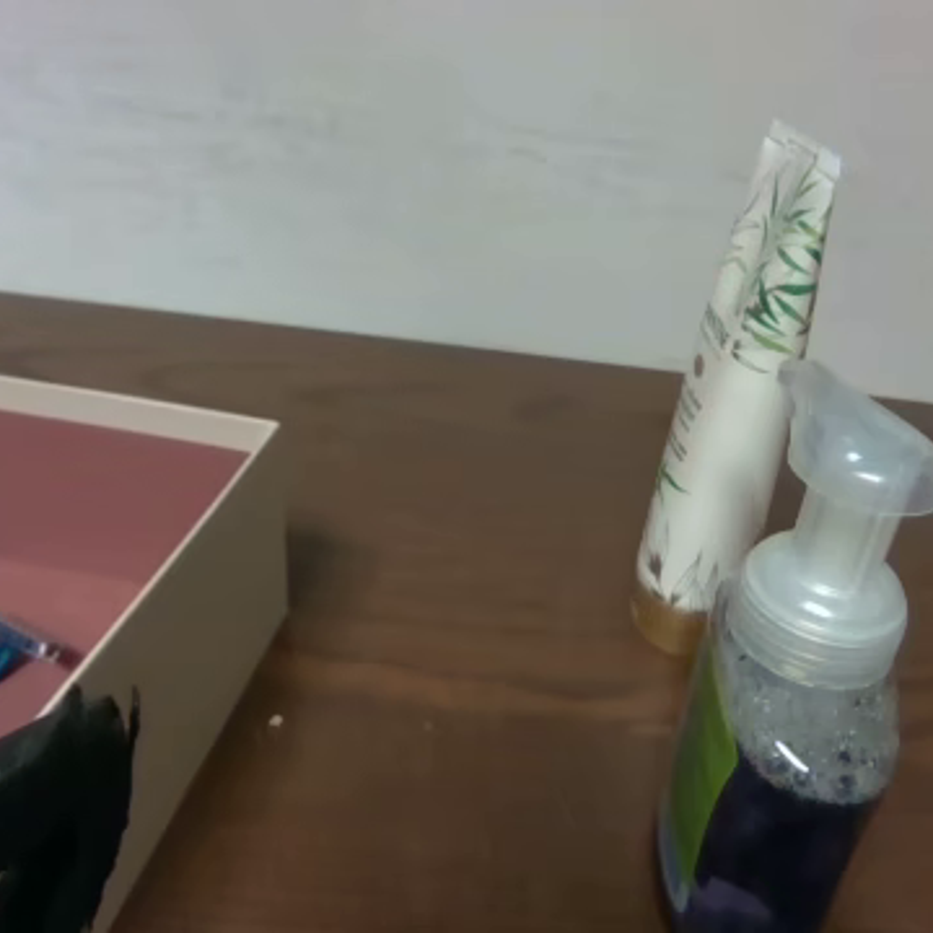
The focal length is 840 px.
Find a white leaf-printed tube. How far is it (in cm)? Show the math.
Position in the image: (721, 454)
Opposite edges: (670, 651), (805, 138)
Apparent span = sqrt((805 - 670)**2 + (651 - 138)**2) = 530 px
Real span ~ 20.5 cm
Depth = focal length * real span / apparent span = 840 * 20.5 / 530 = 32.5 cm
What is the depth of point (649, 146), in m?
0.531
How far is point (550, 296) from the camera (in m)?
0.586
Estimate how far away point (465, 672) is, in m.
0.338
